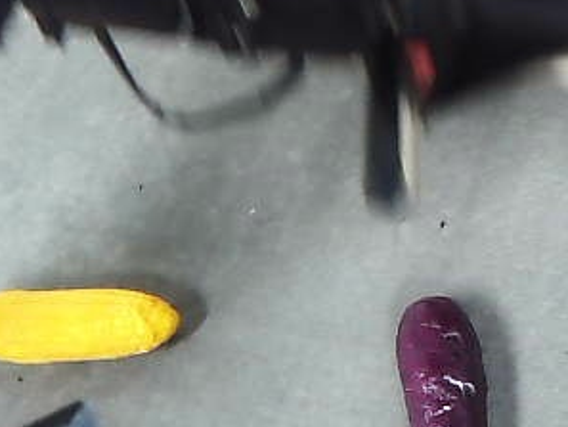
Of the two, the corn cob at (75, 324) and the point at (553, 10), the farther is the corn cob at (75, 324).
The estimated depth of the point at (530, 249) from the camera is 433 millimetres.
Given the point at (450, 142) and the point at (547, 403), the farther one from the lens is the point at (450, 142).
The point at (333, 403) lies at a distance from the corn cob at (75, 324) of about 154 millimetres.
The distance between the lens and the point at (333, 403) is 447 millimetres.
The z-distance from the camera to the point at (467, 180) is 470 millimetres.
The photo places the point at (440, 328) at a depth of 399 millimetres.
